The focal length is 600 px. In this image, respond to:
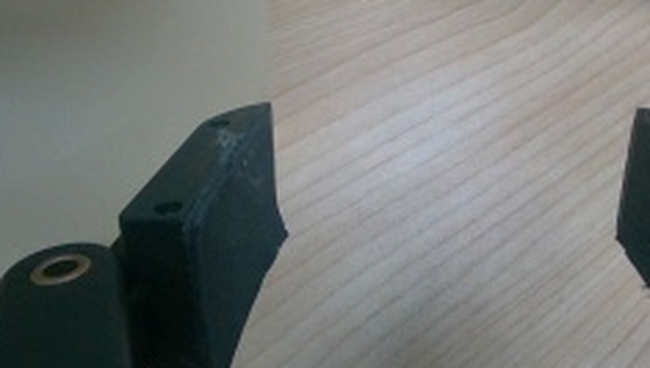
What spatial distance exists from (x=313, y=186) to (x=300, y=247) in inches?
0.70

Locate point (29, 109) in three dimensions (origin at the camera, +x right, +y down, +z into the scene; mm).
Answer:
(-43, -11, 92)

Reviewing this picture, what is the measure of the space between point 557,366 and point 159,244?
9.8cm

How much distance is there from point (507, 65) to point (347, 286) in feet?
0.30

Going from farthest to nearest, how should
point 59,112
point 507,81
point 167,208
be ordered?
point 507,81 → point 59,112 → point 167,208

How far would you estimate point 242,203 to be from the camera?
9.0 cm

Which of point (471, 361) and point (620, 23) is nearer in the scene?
point (471, 361)

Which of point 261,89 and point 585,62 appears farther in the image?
point 585,62

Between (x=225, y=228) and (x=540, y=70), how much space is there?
137 mm

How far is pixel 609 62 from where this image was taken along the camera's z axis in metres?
0.19

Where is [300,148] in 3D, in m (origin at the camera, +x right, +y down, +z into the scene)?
(-0.006, -0.010, 0.164)

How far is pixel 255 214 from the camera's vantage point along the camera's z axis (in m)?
0.10

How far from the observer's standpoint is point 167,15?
106mm

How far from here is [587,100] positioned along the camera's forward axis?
178 millimetres

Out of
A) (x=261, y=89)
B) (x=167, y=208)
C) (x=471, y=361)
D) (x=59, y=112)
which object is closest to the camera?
(x=167, y=208)

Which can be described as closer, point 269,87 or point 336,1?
point 269,87

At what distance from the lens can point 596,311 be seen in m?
0.14

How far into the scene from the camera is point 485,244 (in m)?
0.15

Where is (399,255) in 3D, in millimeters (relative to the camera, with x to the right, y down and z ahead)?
(18, 17, 147)

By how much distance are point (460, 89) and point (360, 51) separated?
34mm

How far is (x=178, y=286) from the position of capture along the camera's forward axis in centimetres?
7.4

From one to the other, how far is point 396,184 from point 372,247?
2.0 centimetres

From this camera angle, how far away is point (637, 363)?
132 millimetres
